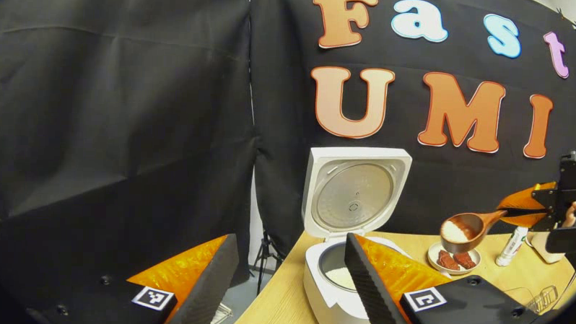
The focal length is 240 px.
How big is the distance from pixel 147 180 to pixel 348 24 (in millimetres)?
952

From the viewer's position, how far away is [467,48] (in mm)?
574

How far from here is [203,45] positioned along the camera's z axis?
2.233 feet

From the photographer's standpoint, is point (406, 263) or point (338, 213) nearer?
point (406, 263)

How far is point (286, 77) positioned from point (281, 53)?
13.3cm

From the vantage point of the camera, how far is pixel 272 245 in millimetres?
1262

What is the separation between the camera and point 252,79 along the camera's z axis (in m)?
0.97

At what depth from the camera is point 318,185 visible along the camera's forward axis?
1.414ft

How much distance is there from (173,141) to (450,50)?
1.04 m

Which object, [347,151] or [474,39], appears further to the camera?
[474,39]

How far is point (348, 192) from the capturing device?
453 millimetres

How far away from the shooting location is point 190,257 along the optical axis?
113 millimetres

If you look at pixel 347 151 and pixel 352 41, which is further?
pixel 352 41

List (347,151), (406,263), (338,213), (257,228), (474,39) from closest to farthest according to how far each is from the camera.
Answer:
(406,263) → (347,151) → (338,213) → (474,39) → (257,228)

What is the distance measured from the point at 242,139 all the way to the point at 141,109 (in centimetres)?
50.9

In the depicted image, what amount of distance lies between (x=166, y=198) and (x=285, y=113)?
0.63 metres

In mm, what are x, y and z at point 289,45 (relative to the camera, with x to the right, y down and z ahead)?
(2, -580, 899)

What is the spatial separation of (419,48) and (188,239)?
1.15m

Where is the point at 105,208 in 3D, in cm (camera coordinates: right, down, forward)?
(-45.2, 14.3, 43.3)

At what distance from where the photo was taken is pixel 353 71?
2.608 ft

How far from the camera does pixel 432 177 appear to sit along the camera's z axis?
2.492 ft

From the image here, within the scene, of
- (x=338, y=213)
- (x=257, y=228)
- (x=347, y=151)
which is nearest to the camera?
(x=347, y=151)

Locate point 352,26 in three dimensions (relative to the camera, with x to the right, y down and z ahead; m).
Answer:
(0.258, -0.610, 0.746)
